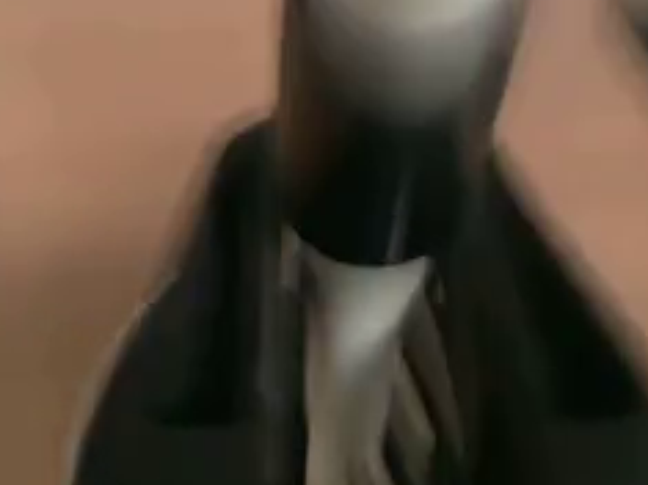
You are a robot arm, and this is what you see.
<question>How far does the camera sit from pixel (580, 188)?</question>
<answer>58.7 centimetres</answer>
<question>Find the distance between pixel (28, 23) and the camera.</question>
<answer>56.0 centimetres</answer>
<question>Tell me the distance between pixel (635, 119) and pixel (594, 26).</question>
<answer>10.0 centimetres</answer>
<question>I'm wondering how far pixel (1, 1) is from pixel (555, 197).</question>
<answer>37.8 centimetres</answer>
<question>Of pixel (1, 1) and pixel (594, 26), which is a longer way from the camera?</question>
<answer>pixel (594, 26)</answer>
